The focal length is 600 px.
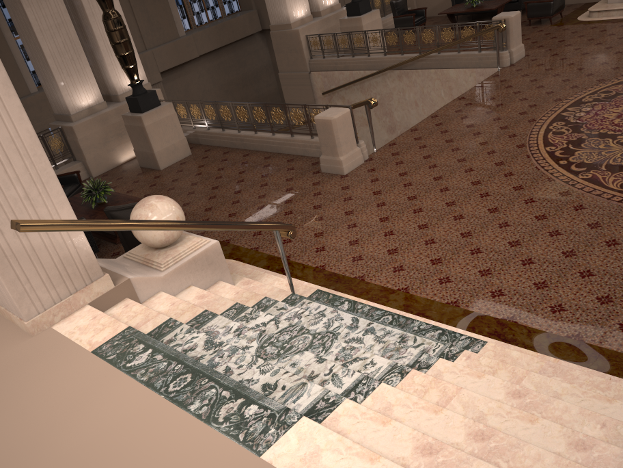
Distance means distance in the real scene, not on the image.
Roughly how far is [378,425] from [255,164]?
7115 mm

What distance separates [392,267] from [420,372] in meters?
2.39

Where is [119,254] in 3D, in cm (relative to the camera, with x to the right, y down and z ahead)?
(-253, 27, 793)

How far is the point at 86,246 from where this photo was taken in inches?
187

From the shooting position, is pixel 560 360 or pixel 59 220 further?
pixel 560 360

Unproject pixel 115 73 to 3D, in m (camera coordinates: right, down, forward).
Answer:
(-3.65, -2.95, 11.53)

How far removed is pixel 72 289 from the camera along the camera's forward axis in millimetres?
4708

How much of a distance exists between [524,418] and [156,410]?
2098 mm

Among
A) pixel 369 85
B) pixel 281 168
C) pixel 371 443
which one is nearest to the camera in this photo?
pixel 371 443

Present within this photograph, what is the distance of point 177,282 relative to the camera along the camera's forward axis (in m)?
5.39

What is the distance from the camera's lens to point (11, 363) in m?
4.25

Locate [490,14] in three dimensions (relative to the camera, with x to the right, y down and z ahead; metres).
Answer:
(4.45, -5.41, 15.61)

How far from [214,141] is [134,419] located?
27.0 ft

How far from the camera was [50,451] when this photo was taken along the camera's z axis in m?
3.31

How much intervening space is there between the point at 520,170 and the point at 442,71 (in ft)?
17.6

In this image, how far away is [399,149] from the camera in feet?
29.3

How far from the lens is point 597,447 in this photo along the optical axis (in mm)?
2996

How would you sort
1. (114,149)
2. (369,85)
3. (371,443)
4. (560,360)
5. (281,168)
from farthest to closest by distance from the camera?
(369,85) > (114,149) > (281,168) > (560,360) > (371,443)

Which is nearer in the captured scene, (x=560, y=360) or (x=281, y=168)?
(x=560, y=360)

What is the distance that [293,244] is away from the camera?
7039 mm

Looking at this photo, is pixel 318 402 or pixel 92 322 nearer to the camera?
pixel 318 402

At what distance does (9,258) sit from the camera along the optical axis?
434 cm

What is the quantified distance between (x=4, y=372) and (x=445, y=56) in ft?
33.5
